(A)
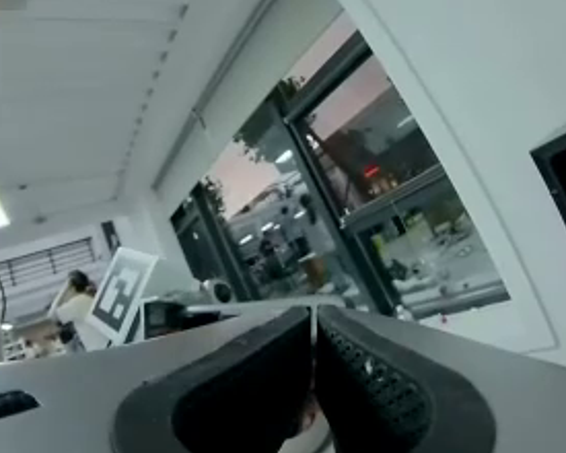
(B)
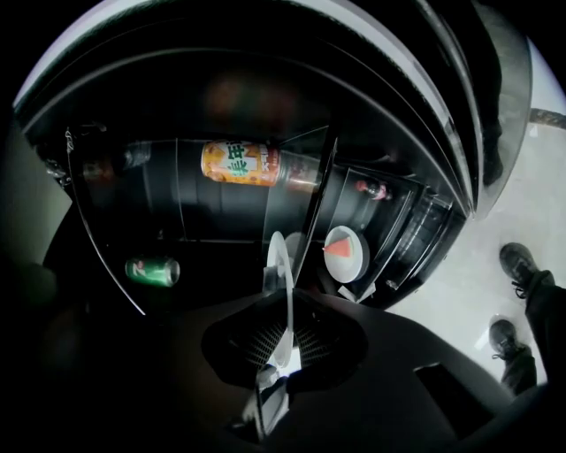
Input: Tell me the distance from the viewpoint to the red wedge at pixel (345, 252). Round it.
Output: 0.3 m
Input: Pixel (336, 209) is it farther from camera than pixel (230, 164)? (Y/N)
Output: Y
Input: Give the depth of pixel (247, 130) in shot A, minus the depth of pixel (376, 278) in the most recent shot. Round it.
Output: 2.0 m
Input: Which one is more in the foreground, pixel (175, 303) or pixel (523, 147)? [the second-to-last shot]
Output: pixel (175, 303)
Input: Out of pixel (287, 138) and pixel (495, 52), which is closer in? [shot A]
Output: pixel (495, 52)
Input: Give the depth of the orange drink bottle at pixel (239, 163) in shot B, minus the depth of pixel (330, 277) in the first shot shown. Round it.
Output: -2.0 m
